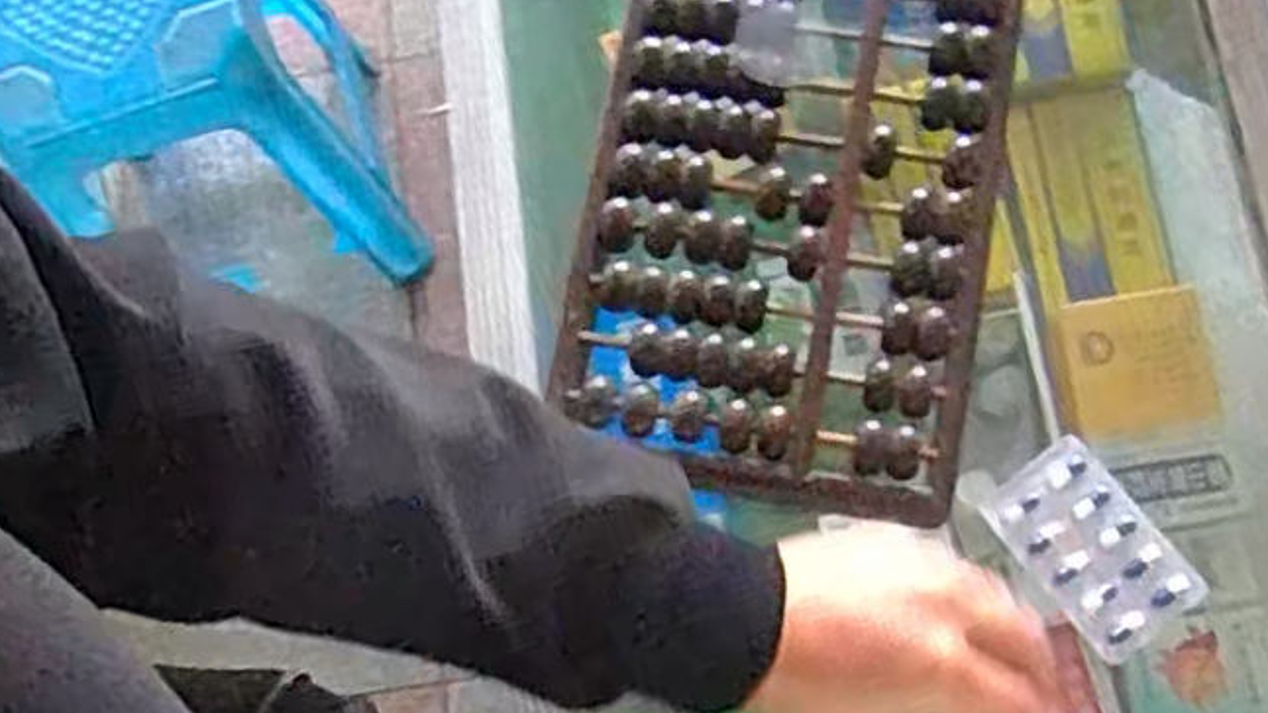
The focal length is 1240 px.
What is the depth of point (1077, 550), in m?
0.530
